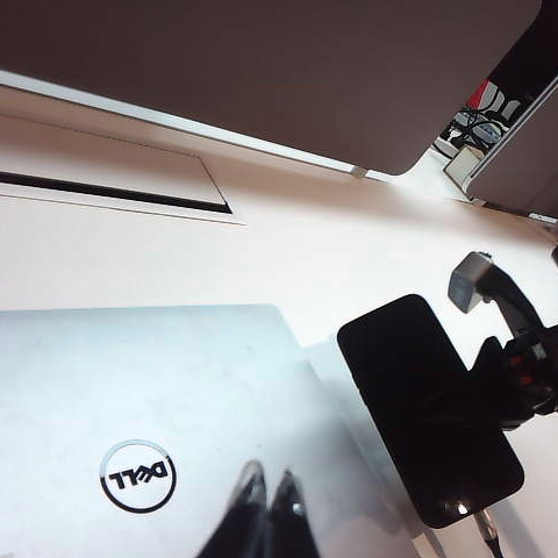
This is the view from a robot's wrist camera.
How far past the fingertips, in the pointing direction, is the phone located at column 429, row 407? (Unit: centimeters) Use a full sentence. Ignoring sideways offset, the phone located at column 429, row 407 is ahead of the fingertips along the gripper's axis by 22.3 cm.
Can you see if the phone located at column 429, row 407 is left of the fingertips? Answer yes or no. No.
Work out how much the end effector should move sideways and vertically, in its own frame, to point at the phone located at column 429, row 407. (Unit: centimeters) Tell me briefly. It's 8.4 cm to the right and 18.4 cm down.
